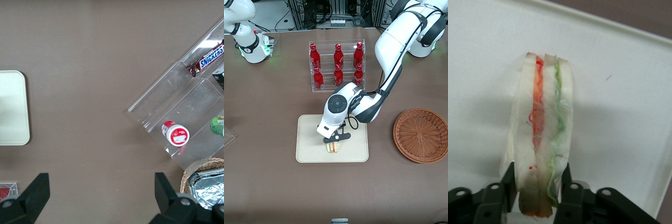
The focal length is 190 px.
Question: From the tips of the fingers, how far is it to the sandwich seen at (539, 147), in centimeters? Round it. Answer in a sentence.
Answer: That's about 4 cm.

